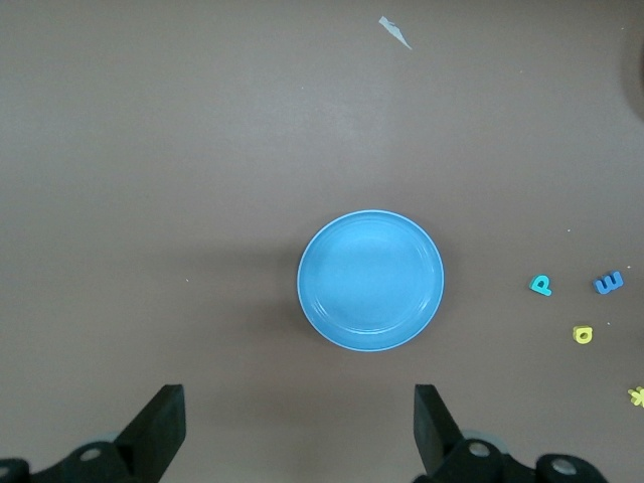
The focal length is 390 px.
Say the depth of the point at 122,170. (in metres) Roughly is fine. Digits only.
0.51
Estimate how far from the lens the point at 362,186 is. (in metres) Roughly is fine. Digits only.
0.53
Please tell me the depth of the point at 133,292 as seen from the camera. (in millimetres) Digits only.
541
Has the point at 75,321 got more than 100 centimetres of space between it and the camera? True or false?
false
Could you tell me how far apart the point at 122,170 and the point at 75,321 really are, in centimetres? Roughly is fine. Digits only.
23
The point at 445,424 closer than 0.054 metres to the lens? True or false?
false
